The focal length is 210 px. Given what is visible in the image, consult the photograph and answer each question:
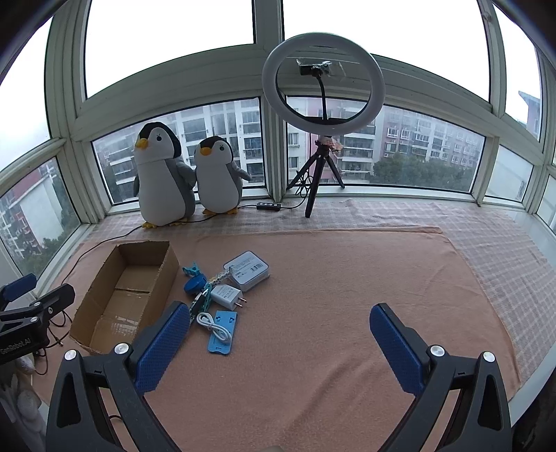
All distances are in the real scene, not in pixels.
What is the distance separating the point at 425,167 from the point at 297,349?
75.3 cm

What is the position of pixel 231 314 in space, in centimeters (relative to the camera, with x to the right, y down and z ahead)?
(-7.9, 12.2, 33.8)

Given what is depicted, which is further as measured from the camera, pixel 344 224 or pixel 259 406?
pixel 344 224

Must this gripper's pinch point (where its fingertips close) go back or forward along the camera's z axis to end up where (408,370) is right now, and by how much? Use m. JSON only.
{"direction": "back", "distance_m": 0.067}

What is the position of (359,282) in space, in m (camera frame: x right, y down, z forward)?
(0.155, 0.079, 0.390)

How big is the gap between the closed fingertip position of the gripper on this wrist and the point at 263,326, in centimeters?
22.5

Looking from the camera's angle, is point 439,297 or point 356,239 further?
point 356,239

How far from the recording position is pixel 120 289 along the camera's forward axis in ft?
1.230

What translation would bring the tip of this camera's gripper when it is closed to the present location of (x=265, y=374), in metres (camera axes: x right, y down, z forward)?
(-0.021, 0.154, 0.135)

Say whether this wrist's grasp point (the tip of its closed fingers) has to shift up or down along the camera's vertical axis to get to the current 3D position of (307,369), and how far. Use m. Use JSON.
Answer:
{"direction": "down", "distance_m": 0.148}

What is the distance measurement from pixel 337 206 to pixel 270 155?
0.244 metres

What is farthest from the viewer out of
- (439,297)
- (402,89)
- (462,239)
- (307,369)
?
(462,239)

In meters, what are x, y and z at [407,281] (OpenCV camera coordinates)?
(0.263, 0.083, 0.378)

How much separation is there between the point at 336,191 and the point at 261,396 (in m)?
0.595

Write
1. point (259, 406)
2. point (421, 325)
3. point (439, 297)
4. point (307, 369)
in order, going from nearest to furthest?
point (259, 406) < point (307, 369) < point (421, 325) < point (439, 297)

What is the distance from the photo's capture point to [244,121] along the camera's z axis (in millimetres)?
538

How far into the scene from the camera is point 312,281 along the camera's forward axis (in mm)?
400

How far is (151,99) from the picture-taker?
16.11 inches

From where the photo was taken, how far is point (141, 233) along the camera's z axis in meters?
0.552

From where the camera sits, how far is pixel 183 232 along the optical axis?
0.543 metres

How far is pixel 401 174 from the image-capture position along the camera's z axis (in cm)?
65.0

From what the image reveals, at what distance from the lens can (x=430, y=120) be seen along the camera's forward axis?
51.2 centimetres

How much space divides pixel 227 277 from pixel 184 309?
30.7 centimetres

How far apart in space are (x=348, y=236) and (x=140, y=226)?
2.016ft

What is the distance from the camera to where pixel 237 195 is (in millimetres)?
574

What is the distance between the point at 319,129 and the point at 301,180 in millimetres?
172
